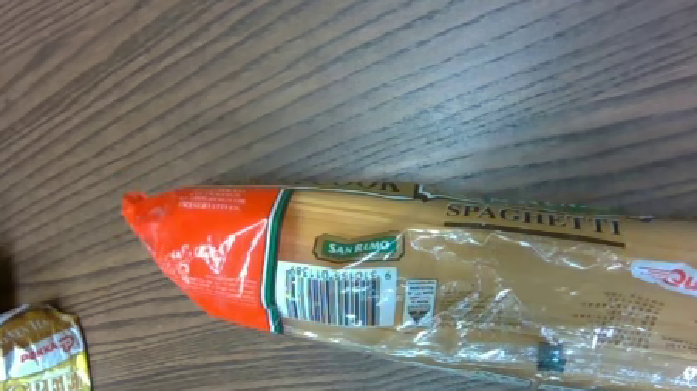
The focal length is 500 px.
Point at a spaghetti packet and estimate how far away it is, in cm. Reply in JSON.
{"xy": [475, 311], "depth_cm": 17.4}
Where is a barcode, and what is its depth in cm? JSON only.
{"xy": [339, 294], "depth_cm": 18.1}
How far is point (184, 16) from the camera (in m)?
0.245
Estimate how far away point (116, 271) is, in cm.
27.9
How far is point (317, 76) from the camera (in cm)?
22.8
